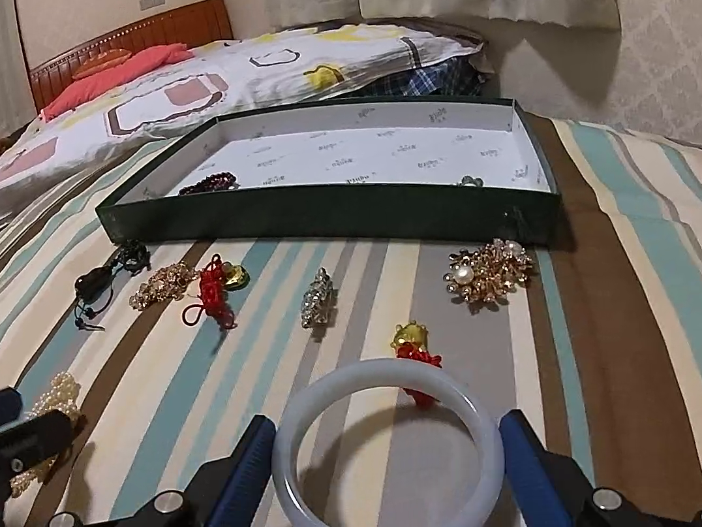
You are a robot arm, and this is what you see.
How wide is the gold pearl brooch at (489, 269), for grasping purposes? 30 millimetres
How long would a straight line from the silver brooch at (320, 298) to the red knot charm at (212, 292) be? 58 millimetres
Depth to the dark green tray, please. 223 millimetres
